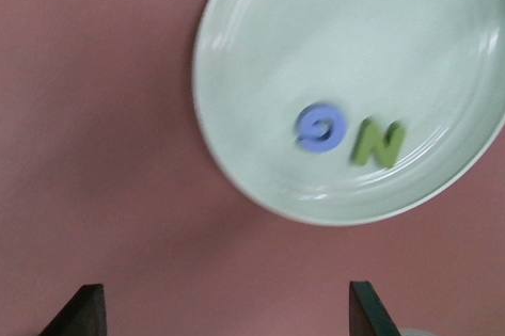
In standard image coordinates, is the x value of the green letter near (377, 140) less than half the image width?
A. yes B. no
B
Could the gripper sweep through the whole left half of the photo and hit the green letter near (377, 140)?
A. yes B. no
B
